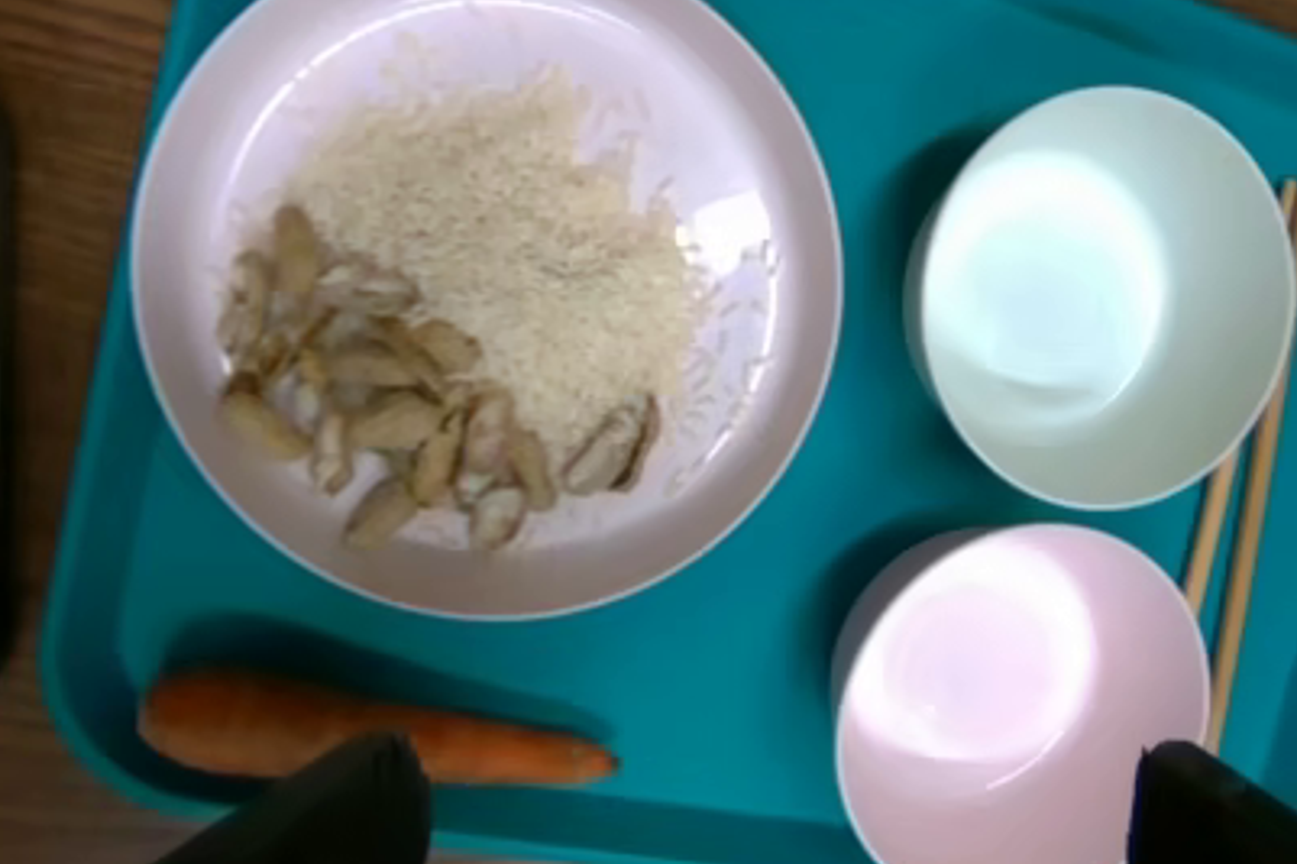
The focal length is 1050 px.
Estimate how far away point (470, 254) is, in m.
0.28
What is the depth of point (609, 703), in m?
0.33
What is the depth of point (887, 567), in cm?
34.2
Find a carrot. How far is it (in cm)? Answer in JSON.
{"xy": [237, 720], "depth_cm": 27.5}
